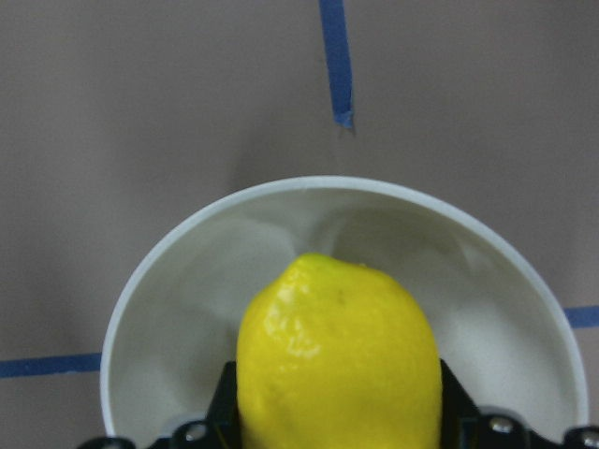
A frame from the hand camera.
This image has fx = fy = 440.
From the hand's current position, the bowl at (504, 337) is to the right.
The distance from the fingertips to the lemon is 5 cm.
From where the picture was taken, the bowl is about 16 cm away.
